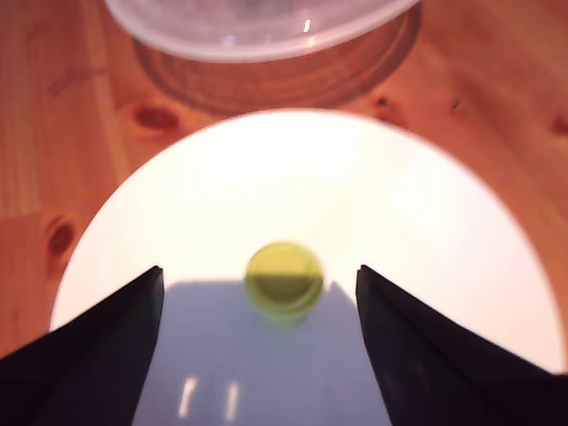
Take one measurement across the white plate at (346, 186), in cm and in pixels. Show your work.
Real size ≈ 20.0 cm
Opposite edges: (67, 270), (540, 265)
Apparent size = √((540 - 67)² + (270 - 265)²) = 473 px
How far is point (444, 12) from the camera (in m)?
0.31
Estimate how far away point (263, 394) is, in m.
0.19
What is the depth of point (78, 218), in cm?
23.9
